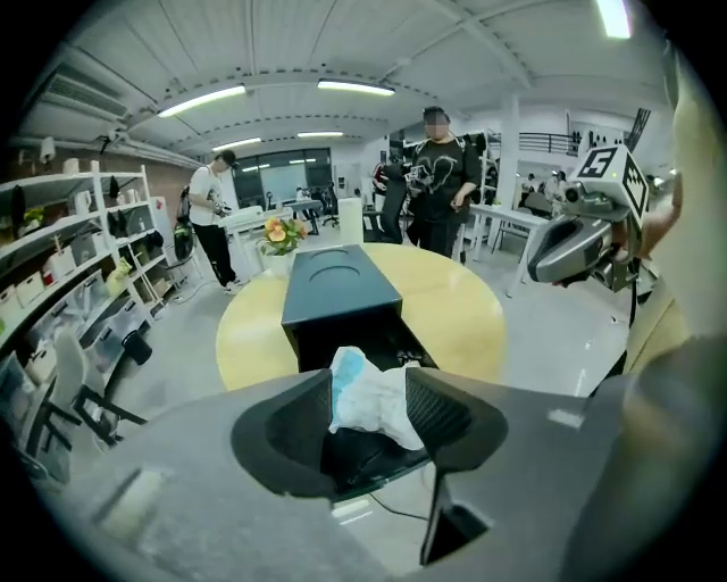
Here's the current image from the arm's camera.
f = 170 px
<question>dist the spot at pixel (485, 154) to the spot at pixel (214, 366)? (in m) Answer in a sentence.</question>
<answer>distance from the spot at pixel (485, 154) to the spot at pixel (214, 366) is roughly 4.017 m</answer>
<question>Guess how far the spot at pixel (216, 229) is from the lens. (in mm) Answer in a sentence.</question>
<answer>The spot at pixel (216, 229) sits 1328 mm from the camera.</answer>
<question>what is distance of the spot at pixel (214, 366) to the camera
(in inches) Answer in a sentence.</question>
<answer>The spot at pixel (214, 366) lies at roughly 36.7 in from the camera.</answer>
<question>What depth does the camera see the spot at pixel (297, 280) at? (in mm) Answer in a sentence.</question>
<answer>The spot at pixel (297, 280) is at a depth of 268 mm.</answer>
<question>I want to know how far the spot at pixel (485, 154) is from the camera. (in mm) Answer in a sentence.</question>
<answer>In camera coordinates, the spot at pixel (485, 154) has a depth of 1878 mm.</answer>
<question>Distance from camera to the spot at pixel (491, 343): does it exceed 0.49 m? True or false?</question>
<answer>false</answer>
